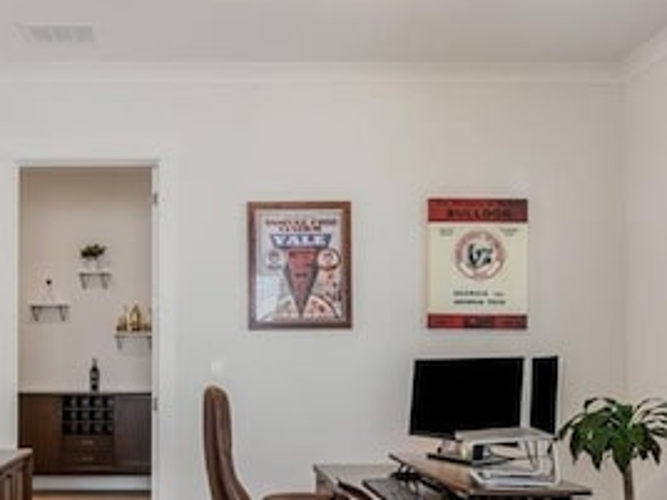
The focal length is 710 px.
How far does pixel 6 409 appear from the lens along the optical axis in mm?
3900

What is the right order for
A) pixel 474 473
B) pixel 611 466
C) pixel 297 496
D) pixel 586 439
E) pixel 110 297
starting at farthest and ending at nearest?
pixel 110 297
pixel 611 466
pixel 586 439
pixel 297 496
pixel 474 473

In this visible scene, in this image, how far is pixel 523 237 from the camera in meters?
4.56

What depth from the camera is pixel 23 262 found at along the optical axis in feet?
20.2

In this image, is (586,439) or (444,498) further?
(586,439)

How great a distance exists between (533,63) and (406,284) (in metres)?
1.48

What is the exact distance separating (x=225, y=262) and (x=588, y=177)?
7.32ft

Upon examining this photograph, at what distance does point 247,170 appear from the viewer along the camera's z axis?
14.2 feet

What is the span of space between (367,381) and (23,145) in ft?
8.12

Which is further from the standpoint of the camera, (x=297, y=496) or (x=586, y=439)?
(x=586, y=439)

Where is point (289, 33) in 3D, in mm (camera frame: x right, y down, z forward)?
(-263, -1118, 3987)

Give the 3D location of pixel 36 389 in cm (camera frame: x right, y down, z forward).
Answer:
(-266, 123, 594)

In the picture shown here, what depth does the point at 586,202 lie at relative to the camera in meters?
4.67

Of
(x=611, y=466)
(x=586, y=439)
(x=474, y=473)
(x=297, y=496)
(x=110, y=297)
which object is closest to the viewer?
(x=474, y=473)

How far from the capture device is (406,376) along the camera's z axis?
14.2ft

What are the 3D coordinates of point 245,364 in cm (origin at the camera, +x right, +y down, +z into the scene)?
(-53, 68, 416)

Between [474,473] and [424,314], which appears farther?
[424,314]

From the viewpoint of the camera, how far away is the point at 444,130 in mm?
4593

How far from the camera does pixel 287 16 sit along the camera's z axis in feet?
12.4

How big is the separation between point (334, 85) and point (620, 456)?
255 centimetres

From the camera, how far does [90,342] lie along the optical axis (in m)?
6.08

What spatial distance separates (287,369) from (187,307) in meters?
0.70

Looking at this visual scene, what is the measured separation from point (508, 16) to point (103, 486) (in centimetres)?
447
